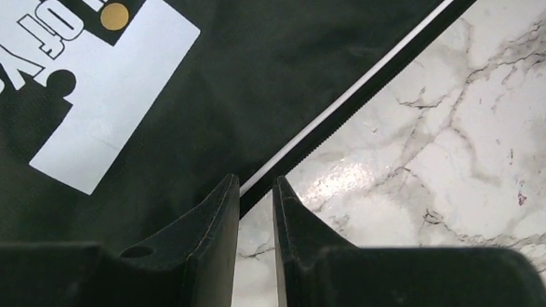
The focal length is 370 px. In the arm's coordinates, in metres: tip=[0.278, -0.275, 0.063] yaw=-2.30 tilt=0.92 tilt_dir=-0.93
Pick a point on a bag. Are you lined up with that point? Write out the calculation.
Bag: pixel (160, 52)
Going straight down, the gripper lands at: (251, 182)
Error right in the image: about -0.039 m
Error up in the image: about 0.054 m
Image right, in the arm's axes = (cos(yaw), sin(yaw)) = (cos(-2.30), sin(-2.30)) = (-0.666, -0.746)
Image up, in the arm's axes = (-sin(yaw), cos(yaw)) = (0.746, -0.666)
Move = error right * image right + error up * image up = -0.039 * (-0.666, -0.746) + 0.054 * (0.746, -0.666) = (0.066, -0.007) m
New position = tip + move = (0.278, -0.275) + (0.066, -0.007) = (0.344, -0.282) m
Distance to move = sqrt(0.066^2 + (-0.007)^2) = 0.066 m
Lined up (within 0.02 m)? 0.066 >= 0.02, so no
